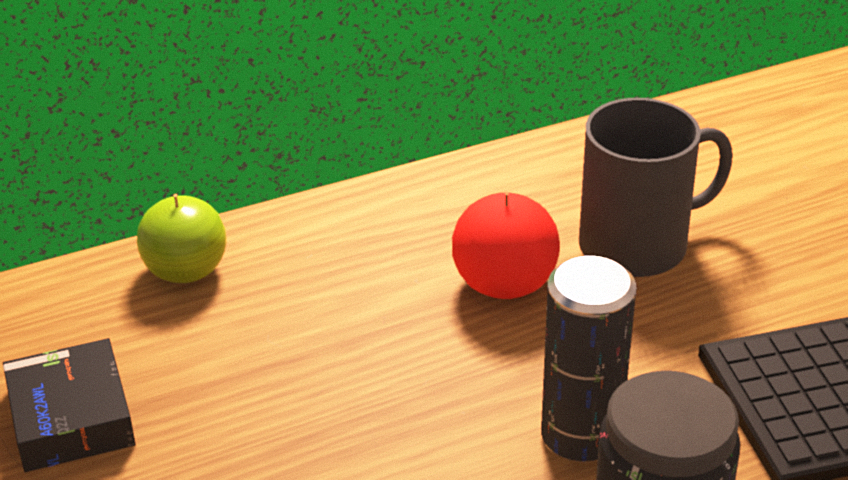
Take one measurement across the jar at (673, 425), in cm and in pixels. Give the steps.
Actual span ≈ 7.4 cm
Edges: (601, 425), (737, 425)
Span in the image = 737 - 601 = 136 px
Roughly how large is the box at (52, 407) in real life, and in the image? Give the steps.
Actual span ≈ 7.2 cm
Edges: (12, 417), (123, 391)
Span in the image = sqrt((123 - 12)^2 + (417 - 391)^2) = 114 px
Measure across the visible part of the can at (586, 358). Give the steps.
Actual span ≈ 5.2 cm
Edges: (544, 357), (629, 361)
Span in the image = sqrt((629 - 544)^2 + (361 - 357)^2) = 85 px
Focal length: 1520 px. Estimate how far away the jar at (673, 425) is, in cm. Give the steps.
Distance from the camera = focal length * actual span / span in the image = 1520 * 7.4 / 136 = 82.7 cm
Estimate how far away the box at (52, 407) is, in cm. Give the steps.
Distance from the camera = focal length * actual span / span in the image = 1520 * 7.2 / 114 = 96.0 cm
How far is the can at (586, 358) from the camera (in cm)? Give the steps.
Distance from the camera = focal length * actual span / span in the image = 1520 * 5.2 / 85 = 93.0 cm
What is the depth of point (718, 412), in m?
0.835
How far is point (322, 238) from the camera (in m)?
1.167
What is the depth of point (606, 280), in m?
0.914
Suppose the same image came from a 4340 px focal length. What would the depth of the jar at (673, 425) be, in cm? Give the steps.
Distance from the camera = focal length * actual span / span in the image = 4340 * 7.4 / 136 = 236.1 cm
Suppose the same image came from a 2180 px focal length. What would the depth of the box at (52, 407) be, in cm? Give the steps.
Distance from the camera = focal length * actual span / span in the image = 2180 * 7.2 / 114 = 137.7 cm
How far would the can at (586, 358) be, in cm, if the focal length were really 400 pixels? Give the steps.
Distance from the camera = focal length * actual span / span in the image = 400 * 5.2 / 85 = 24.5 cm
